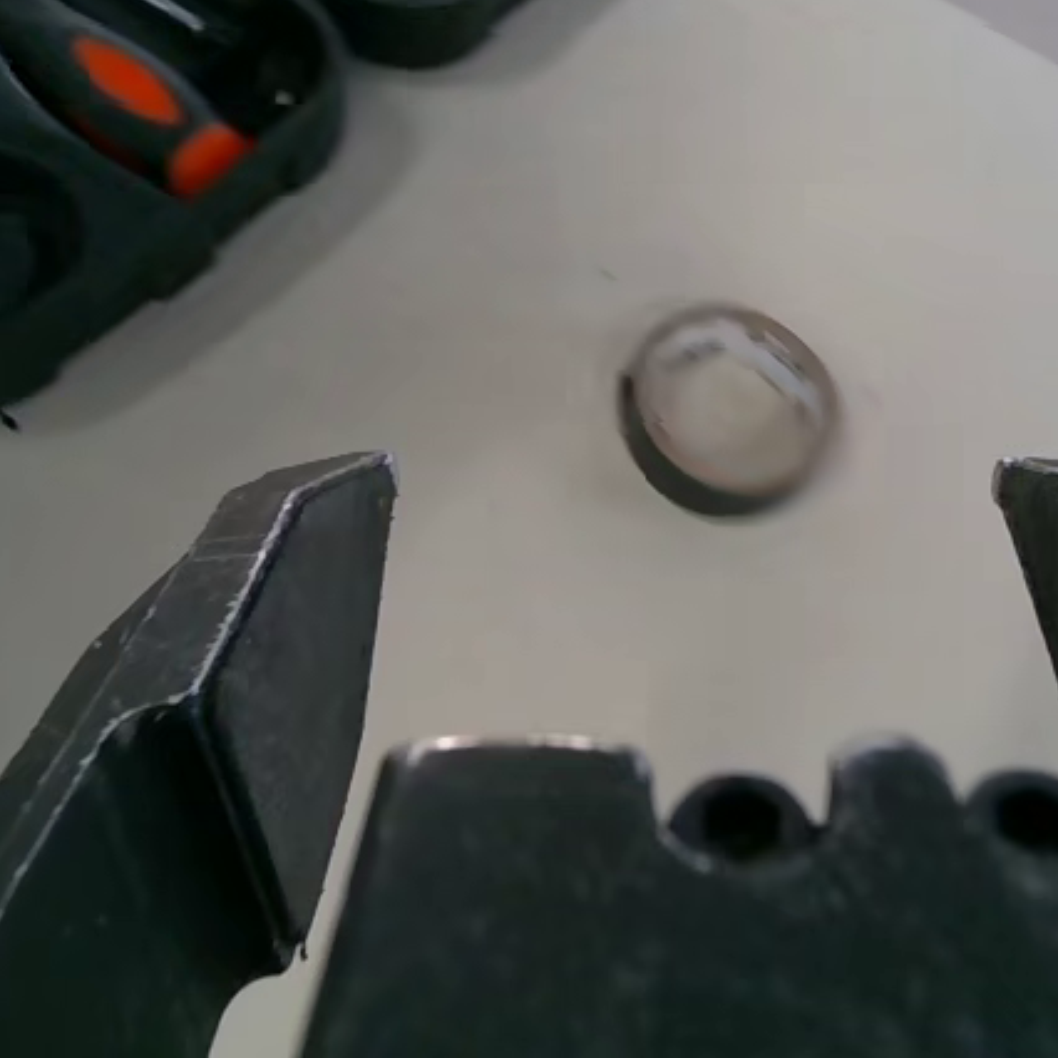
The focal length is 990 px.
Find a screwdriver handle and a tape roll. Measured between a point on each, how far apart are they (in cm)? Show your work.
Screwdriver handle: pixel (130, 103), depth ≈ 23.5 cm
Tape roll: pixel (748, 475), depth ≈ 24.7 cm
Gap in the image plane ≈ 17.3 cm
Depth gap = 24.7 − 23.5 = 1.2 cm
Straight-line distance = √(gap in the image plane² + depth gap²) = √(17.3² + 1.2²) = 17.3 cm
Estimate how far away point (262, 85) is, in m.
0.258
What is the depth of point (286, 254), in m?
0.251
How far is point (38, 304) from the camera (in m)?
0.209
